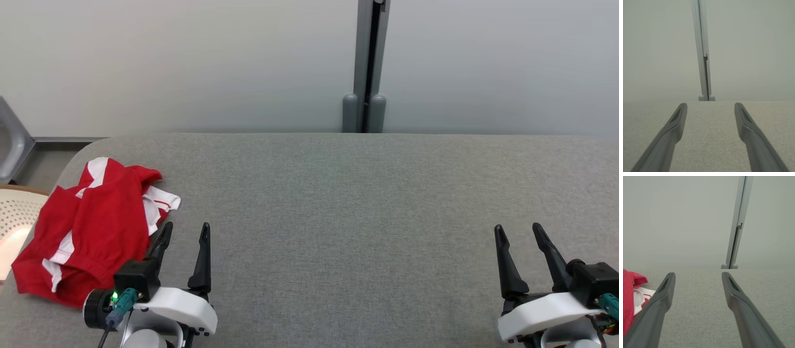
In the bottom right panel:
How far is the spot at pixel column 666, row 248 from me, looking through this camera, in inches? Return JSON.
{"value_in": 28.0}
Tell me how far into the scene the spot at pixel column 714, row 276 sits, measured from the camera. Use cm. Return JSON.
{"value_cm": 40.2}
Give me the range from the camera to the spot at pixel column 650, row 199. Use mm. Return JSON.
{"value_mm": 589}
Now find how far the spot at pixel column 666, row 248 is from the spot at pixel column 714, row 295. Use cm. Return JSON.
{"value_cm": 51.9}
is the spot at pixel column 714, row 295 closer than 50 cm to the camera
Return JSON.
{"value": true}
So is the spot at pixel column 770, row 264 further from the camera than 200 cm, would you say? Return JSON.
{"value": false}
